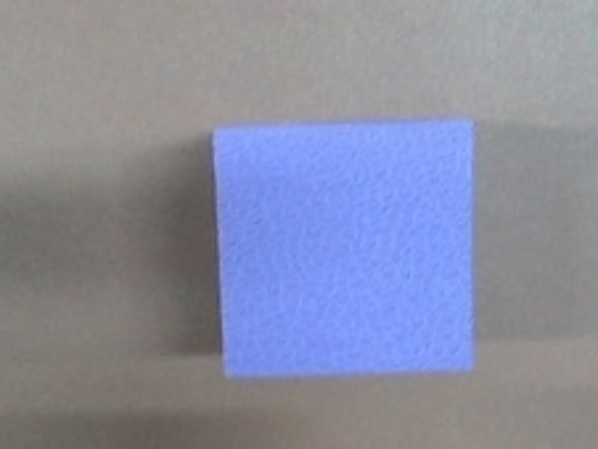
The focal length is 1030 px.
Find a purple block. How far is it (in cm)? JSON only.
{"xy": [342, 217], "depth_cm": 23.2}
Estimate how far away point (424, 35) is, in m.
0.28
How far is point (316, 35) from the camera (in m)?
0.28
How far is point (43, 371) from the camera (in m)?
0.30
